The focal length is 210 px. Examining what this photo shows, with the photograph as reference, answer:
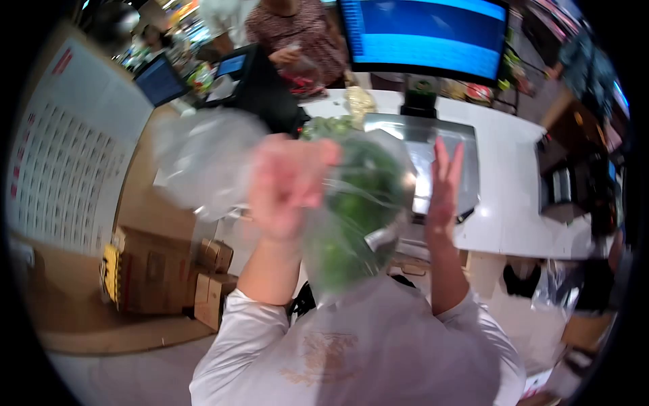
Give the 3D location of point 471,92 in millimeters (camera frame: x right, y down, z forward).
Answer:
(903, -641, 900)

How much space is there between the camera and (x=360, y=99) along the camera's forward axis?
0.660 metres

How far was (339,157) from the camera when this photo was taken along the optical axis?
0.179 metres

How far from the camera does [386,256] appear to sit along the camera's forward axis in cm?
25.8

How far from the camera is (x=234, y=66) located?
47.3 centimetres

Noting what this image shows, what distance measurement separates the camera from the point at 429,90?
19.52 inches

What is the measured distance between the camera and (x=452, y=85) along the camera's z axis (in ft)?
3.241

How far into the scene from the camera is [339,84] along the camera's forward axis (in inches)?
44.07

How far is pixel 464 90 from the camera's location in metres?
0.939

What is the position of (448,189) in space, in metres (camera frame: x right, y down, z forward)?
(0.169, -0.011, 0.243)

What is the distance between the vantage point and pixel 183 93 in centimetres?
67.3
